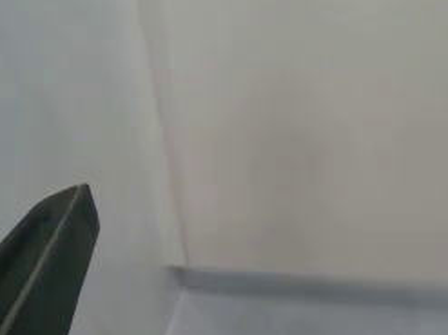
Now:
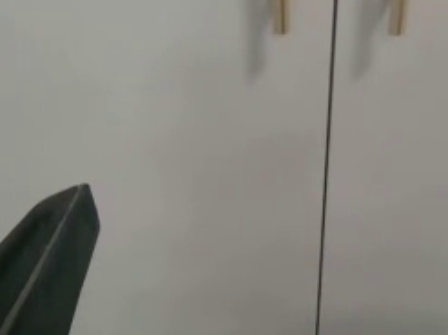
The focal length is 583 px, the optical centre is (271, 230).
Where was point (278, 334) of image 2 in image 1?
[438, 249]
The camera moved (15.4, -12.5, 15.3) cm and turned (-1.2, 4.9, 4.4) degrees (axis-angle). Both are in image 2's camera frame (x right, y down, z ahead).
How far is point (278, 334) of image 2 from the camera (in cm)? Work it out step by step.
Match in image 1: (438, 249)
Lens distortion: small
Without the rotation = (438, 249) rotated by (1.2, -4.9, -4.4) degrees = (386, 226)
Disparity in x = 386 - 278 = 108 px
Pixels from centre = 386 - 271 = 115 px
Depth = (focal length · move right - pixels from centre · move ahead) / disparity = (583 · 15.4 - 115 · 15.3) / 108 = (8978.2 - 1759.5) / 108 = 7218.7 / 108 = 66.8 cm
